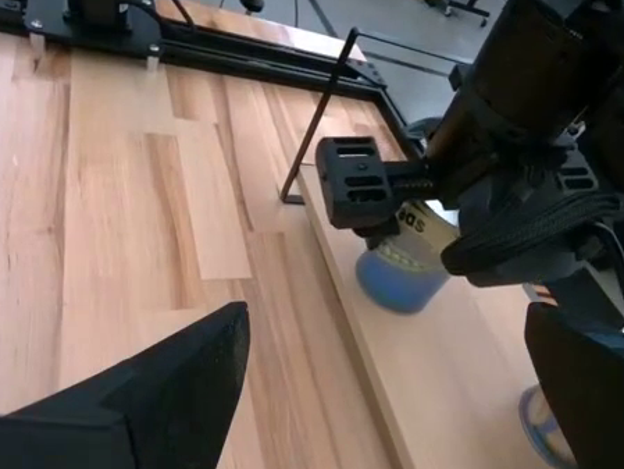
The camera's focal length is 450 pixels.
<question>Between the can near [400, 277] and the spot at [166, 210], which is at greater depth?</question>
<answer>Probably the spot at [166, 210].</answer>
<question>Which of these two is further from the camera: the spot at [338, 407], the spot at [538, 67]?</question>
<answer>The spot at [338, 407] is the farther one.</answer>
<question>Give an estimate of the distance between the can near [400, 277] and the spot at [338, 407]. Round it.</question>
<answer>roughly 11cm</answer>
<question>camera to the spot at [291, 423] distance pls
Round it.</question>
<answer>It's about 31cm away.</answer>
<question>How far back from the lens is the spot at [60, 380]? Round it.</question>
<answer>28cm from the camera.</answer>
